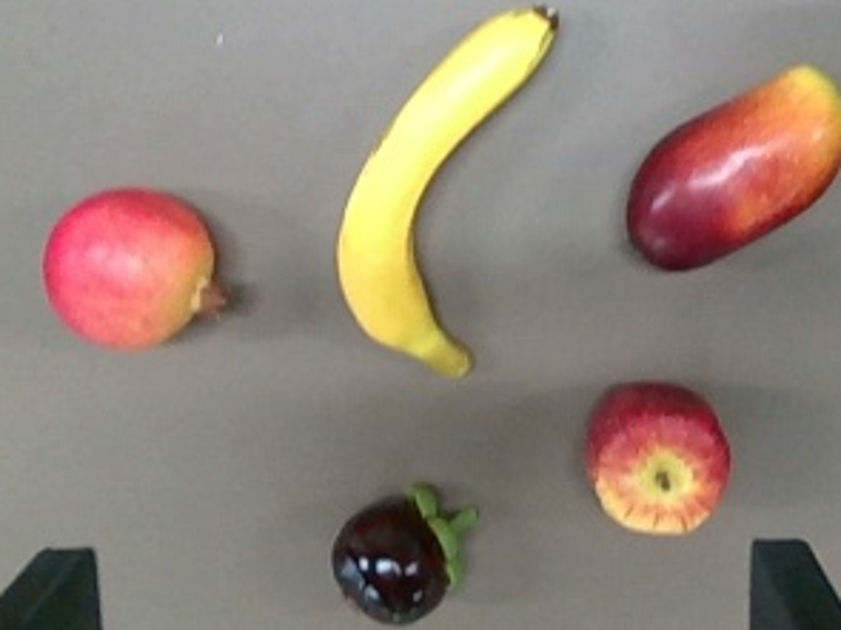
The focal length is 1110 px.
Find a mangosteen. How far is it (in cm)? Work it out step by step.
Position in the image: (397, 560)
Edges: (369, 617), (430, 488)
Span in pixels = sqrt((430 - 369)^2 + (617 - 488)^2) = 143 px
True span: about 6.8 cm
Distance from the camera = focal length * true span / span in pixels = 1110 * 6.8 / 143 = 52.8 cm
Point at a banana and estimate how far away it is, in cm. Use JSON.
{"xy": [383, 212], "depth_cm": 53.0}
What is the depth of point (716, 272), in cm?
56.7
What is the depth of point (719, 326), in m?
0.570
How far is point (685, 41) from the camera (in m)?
0.554
